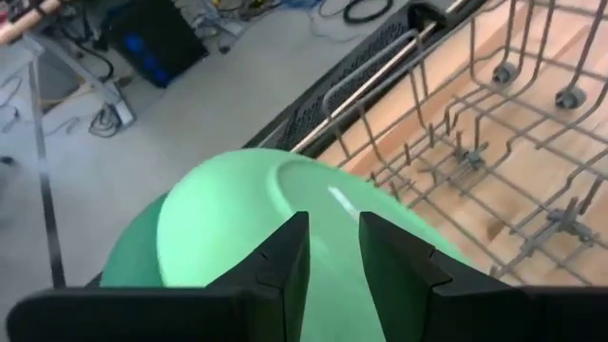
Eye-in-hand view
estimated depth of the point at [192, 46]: 220.0 centimetres.
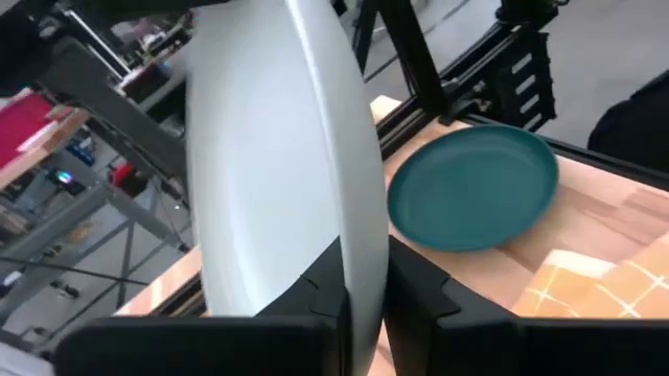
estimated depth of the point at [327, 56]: 7.1 centimetres.
